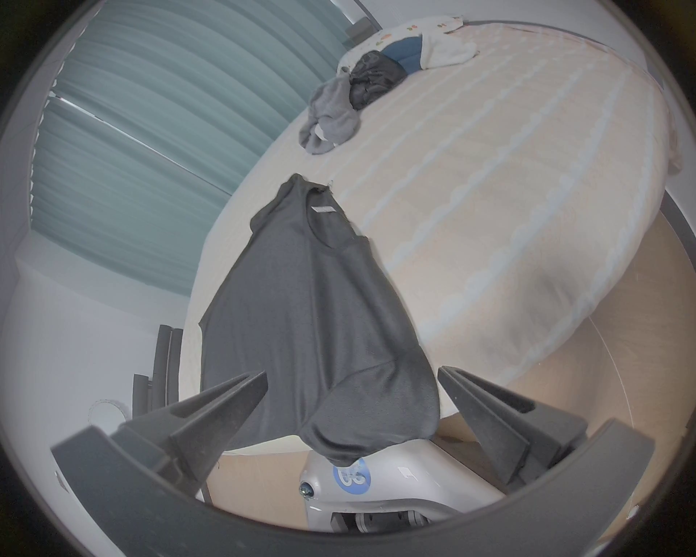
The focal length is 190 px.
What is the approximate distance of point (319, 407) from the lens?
181 mm

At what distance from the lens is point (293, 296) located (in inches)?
10.62

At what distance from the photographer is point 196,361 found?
51.9cm

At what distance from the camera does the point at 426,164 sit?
0.676 feet

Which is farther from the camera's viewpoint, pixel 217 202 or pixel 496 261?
pixel 217 202

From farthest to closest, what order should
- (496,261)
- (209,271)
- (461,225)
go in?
(209,271) > (461,225) > (496,261)

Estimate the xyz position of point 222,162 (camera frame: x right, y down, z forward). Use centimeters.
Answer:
(-101.9, -94.8, 120.5)

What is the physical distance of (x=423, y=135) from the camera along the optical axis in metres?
0.23

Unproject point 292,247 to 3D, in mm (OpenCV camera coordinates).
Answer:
(-95, -54, 316)

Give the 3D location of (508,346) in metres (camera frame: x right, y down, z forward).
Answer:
(0.122, 0.052, 0.112)

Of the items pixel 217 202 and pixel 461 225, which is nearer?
pixel 461 225

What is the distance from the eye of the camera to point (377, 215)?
22.9 centimetres

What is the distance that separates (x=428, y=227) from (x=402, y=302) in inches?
3.21

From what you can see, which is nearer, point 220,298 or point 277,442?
point 277,442

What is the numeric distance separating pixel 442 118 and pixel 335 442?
0.45m

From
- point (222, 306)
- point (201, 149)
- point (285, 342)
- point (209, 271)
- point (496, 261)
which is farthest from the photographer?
point (201, 149)

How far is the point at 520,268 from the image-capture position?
11.7cm

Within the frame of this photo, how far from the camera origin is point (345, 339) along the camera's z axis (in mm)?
190

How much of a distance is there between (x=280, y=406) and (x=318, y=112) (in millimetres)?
594

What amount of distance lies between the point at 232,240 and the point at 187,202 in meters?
1.35

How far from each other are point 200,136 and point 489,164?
1808 millimetres

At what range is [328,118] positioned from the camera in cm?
33.7

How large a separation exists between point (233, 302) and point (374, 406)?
0.40 m
